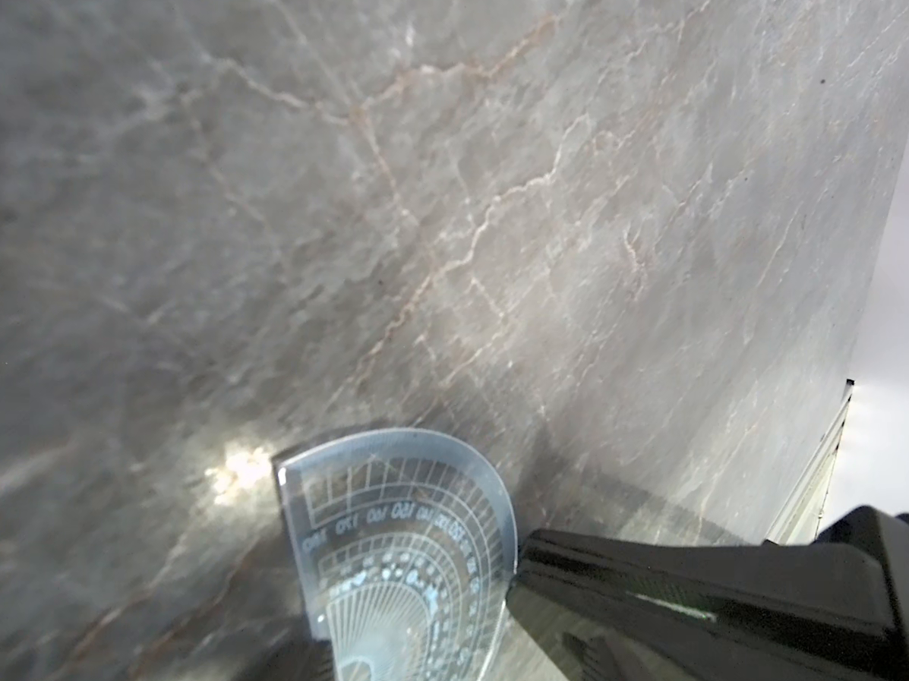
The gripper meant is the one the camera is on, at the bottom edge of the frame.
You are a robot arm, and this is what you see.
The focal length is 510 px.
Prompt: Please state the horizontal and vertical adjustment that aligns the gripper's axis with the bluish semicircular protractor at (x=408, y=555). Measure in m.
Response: left by 0.008, up by 0.008

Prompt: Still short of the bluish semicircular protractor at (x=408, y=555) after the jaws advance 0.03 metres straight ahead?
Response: no

